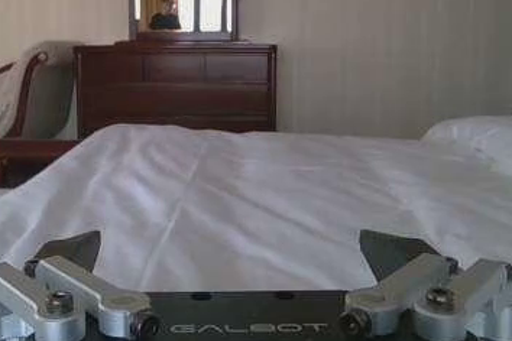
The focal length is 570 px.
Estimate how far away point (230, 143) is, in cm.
148.5
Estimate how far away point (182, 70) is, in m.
3.21
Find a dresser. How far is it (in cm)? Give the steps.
Position in the image: (177, 88)
Endpoints: (75, 86), (275, 80)
Apparent size = √((275 - 75)² + (86 - 80)²) = 200 px
Physical size ≈ 113.3 cm
Distance = focal length · physical size / apparent size = 570 · 113.3 / 200 = 322.9 cm
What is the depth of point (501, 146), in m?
1.34
